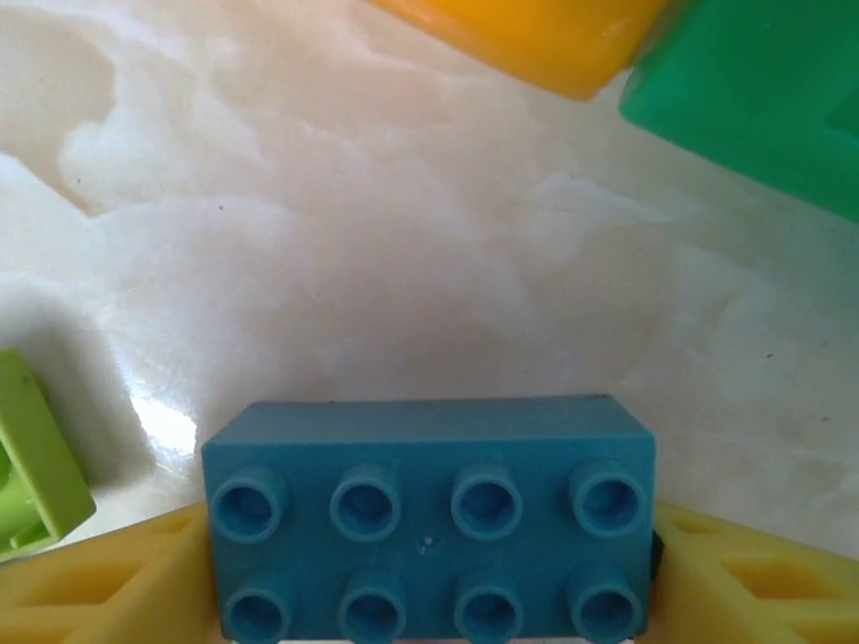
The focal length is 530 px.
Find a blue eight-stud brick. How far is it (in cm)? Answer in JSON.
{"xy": [427, 470], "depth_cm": 7.3}
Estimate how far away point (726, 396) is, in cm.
9.0
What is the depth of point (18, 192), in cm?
8.7
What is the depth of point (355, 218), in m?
0.087
